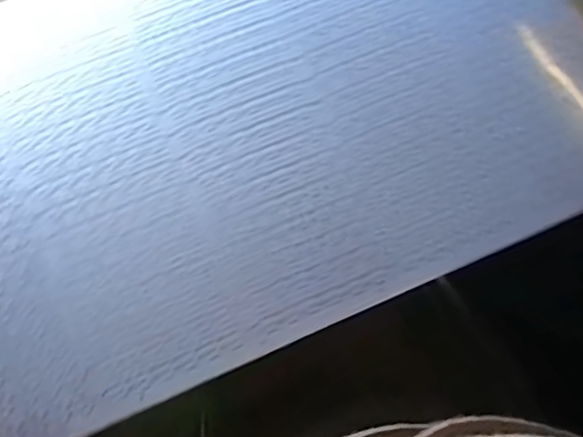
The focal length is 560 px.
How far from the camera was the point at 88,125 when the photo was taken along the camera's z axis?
17.14 inches

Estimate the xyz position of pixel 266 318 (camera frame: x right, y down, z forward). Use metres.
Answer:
(-0.021, 0.076, 0.443)

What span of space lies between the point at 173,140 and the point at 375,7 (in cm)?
21.3

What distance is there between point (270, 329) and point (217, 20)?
0.845 feet

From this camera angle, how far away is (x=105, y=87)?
438mm

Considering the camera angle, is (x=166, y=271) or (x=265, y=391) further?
(x=265, y=391)

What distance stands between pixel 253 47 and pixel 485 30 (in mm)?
205

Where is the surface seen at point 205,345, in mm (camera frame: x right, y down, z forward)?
(-67, 96, 435)

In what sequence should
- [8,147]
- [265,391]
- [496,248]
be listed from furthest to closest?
[265,391]
[496,248]
[8,147]

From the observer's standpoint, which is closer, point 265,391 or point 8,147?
point 8,147

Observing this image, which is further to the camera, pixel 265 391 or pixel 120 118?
pixel 265 391

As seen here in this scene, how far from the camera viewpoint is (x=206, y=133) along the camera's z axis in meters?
0.45

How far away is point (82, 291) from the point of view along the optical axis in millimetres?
423

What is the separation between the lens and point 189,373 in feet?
1.41

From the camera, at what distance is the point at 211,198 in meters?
0.44

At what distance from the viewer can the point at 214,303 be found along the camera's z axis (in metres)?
0.44

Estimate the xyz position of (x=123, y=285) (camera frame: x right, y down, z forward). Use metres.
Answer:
(-0.131, 0.051, 0.428)

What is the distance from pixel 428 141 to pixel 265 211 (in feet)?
0.49

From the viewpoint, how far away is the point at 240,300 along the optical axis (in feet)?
1.45

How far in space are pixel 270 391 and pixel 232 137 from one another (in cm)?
32.5

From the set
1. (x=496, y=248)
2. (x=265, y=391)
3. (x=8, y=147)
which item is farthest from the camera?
(x=265, y=391)

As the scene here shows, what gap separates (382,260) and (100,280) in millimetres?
222

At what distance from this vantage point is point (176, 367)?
16.96 inches
